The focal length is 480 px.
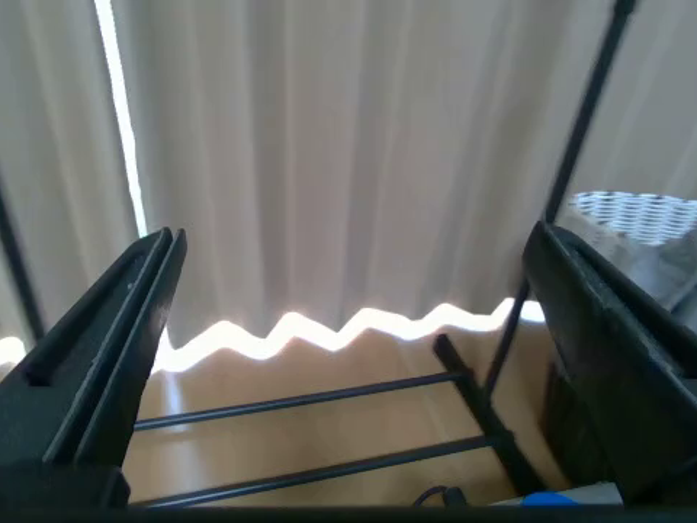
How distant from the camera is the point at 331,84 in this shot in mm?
815

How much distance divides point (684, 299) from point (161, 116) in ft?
2.600

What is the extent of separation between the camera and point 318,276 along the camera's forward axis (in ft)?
3.430

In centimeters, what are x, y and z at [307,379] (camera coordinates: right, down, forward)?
(-9.4, 25.8, 102.4)

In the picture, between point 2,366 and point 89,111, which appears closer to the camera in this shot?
point 89,111

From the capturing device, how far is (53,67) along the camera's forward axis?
0.698 meters

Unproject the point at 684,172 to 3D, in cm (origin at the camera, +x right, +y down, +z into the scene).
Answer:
(76.4, -20.4, 112.2)

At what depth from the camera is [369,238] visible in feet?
3.345

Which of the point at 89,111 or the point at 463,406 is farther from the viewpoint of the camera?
the point at 463,406

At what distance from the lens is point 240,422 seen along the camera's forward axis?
3.017ft

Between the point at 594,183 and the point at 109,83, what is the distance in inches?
38.70

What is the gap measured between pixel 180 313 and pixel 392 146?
1.832 ft

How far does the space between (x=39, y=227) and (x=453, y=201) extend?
2.629 ft

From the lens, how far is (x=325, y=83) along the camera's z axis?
0.814 metres

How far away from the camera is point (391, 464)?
0.873 meters

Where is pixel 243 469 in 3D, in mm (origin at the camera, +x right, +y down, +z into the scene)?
(-194, 379, 843)

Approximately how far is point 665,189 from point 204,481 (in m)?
1.179

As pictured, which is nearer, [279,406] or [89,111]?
[89,111]

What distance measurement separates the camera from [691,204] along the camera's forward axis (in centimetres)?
82.0

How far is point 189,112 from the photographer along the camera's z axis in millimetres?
791

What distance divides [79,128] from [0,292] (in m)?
0.391
